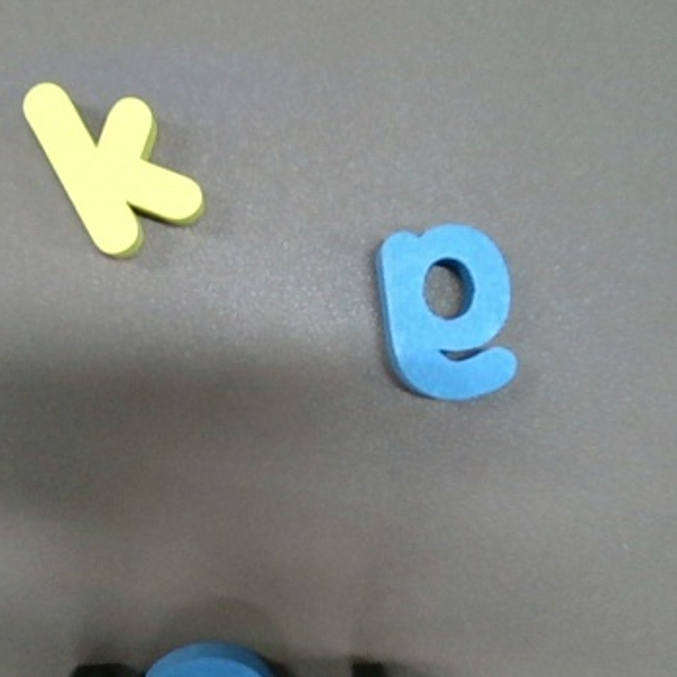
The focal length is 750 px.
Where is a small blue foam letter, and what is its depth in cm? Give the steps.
Position in the image: (421, 336)
Edge pixels: (438, 228), (457, 399)
Apparent size = sqrt((457 - 438)^2 + (399 - 228)^2) = 172 px
True size ≈ 3.2 cm
Depth = focal length * true size / apparent size = 750 * 3.2 / 172 = 14.0 cm
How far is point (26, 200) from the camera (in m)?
0.14
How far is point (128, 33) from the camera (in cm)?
14.2
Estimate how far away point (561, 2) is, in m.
0.14
